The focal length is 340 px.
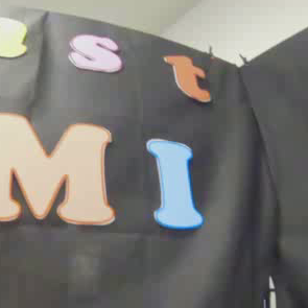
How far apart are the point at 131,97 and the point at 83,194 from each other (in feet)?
1.306

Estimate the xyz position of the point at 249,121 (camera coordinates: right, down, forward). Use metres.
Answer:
(0.351, -0.152, 1.219)

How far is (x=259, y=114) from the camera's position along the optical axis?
1.237 m

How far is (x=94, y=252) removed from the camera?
688 mm

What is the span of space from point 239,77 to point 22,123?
0.958 m

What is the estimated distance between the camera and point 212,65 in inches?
51.01

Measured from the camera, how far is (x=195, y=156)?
3.234 feet

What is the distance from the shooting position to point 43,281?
1.968 feet

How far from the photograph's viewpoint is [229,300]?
2.615 feet

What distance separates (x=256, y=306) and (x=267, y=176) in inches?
19.31

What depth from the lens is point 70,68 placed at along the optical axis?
0.936 m

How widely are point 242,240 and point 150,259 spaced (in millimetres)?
308

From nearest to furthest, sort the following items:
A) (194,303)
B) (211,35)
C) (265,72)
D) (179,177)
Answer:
1. (194,303)
2. (179,177)
3. (265,72)
4. (211,35)

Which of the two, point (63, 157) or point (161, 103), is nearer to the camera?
point (63, 157)

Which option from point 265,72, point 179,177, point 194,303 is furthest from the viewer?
point 265,72

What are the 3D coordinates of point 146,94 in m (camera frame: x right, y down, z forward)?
(-0.017, -0.212, 1.025)

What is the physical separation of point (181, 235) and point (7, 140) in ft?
1.637

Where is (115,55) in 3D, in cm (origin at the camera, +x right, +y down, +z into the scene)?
(-10.8, -36.7, 103.3)

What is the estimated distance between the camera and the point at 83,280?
25.27 inches

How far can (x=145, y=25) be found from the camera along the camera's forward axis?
249.8cm

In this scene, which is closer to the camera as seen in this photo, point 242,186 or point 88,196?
point 88,196

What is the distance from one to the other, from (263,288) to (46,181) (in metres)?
0.737

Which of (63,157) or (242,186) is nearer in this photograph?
(63,157)
